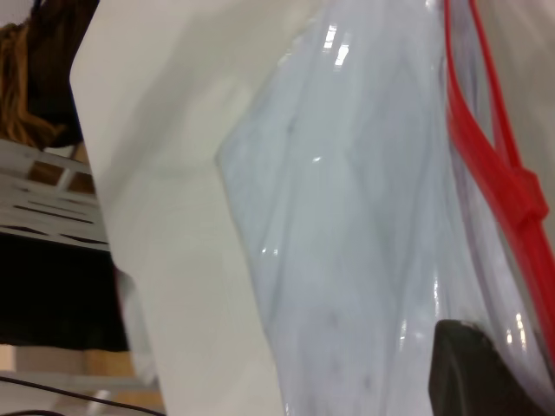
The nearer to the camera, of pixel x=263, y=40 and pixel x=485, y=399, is pixel x=485, y=399.
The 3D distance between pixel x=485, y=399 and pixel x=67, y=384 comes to 38 inches.
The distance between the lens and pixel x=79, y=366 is 41 inches.
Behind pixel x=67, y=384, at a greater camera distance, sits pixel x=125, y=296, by 8 inches.
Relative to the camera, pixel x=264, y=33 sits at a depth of 16 inches.
